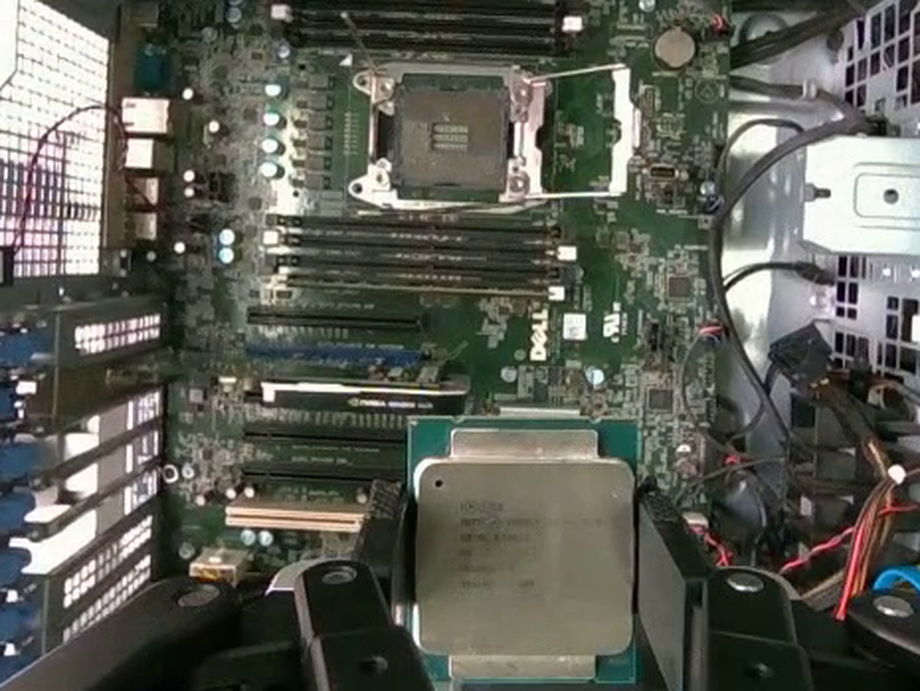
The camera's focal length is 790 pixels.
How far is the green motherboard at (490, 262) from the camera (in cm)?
41.2
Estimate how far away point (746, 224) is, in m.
0.42
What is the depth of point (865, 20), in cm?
39.2
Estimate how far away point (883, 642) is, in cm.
9.7
